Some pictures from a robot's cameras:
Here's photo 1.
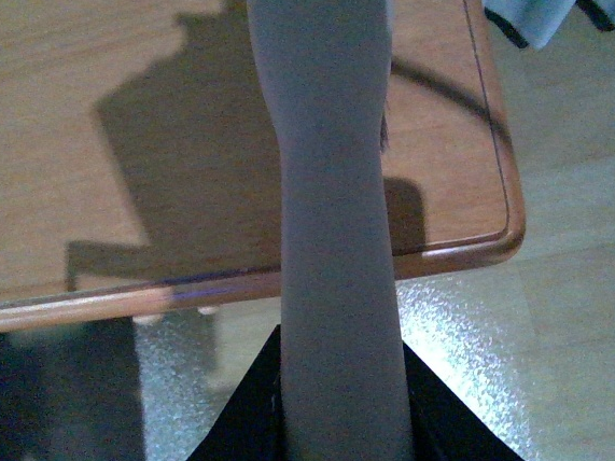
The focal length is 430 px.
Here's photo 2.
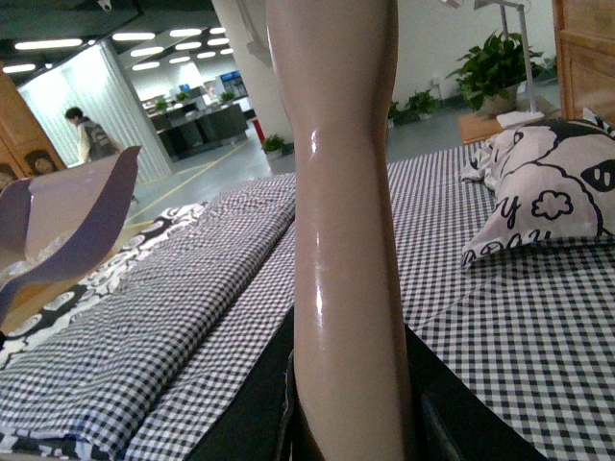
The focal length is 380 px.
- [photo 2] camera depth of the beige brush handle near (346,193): 8.5 cm
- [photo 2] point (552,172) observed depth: 74.8 cm
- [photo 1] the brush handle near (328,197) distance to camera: 8.6 cm
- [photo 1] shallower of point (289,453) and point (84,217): point (289,453)
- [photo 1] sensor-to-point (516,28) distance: 58.9 cm
